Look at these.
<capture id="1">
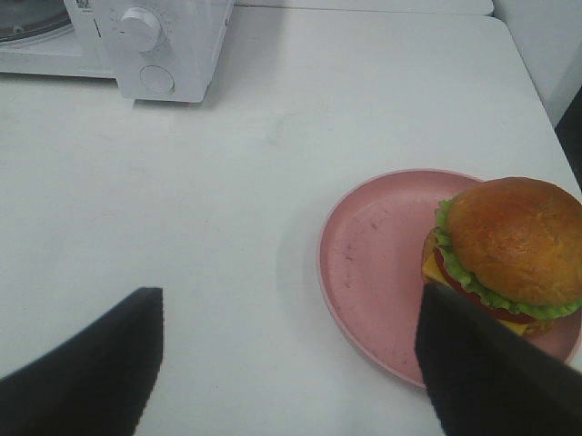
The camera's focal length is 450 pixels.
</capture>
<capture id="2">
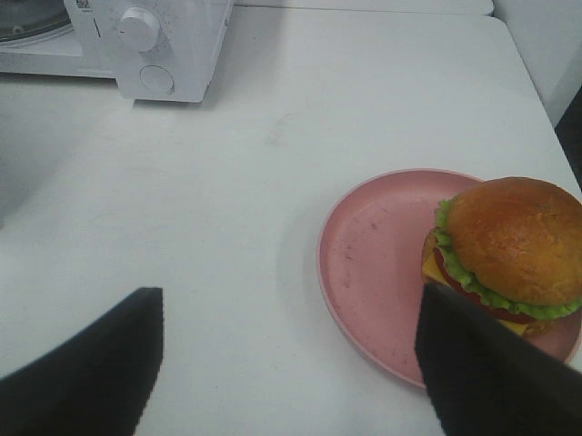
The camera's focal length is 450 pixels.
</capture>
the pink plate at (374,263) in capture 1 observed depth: 0.397 m
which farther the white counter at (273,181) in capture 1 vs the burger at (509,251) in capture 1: the white counter
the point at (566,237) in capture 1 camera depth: 0.296 m
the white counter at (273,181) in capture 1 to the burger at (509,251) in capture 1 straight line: 0.231 m
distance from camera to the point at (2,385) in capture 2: 0.074 m
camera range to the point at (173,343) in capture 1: 0.353 m
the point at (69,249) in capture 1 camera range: 0.406 m
